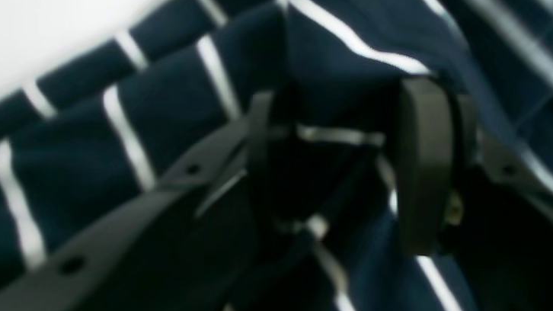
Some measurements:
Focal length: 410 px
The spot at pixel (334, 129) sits 11 centimeters from the camera.
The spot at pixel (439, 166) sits 8 centimeters from the camera.
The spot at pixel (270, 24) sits 12 centimeters from the camera.
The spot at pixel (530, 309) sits 7 centimeters from the camera.
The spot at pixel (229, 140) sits 10 centimeters from the camera.
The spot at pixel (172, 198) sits 8 centimeters from the camera.
